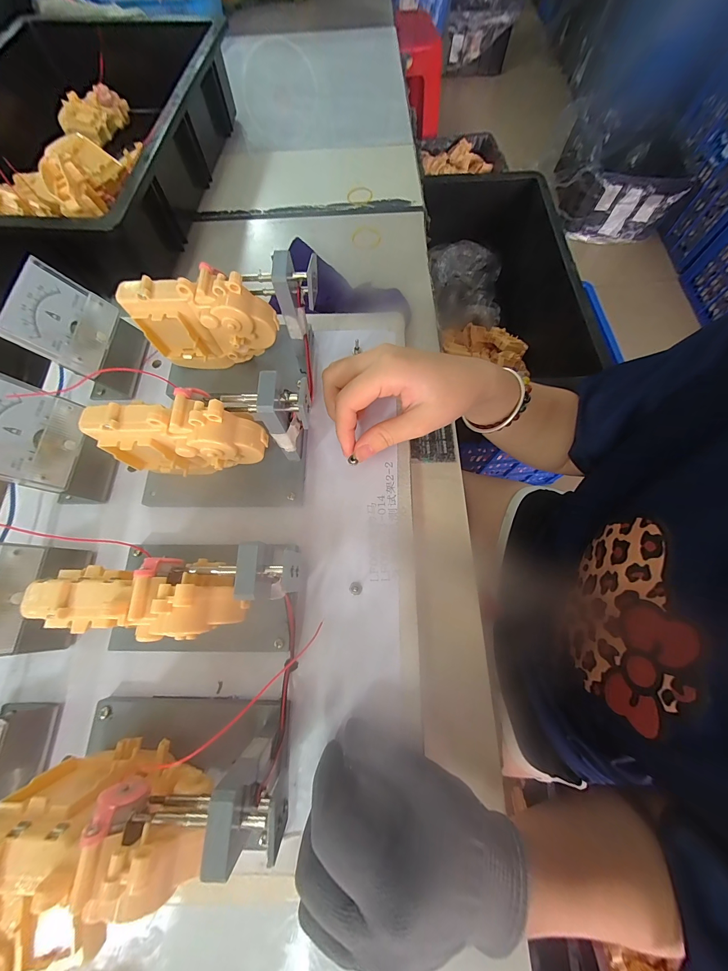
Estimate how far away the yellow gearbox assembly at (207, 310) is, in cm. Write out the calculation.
Edges: (123, 310), (274, 311)
Physical span ≈ 11.2 cm
Span in pixels = √((274 - 123)² + (311 - 310)²) = 151 px
Focal length ≈ 320 px
Depth = focal length · physical span / span in pixels = 320 · 11.2 / 151 = 23.7 cm
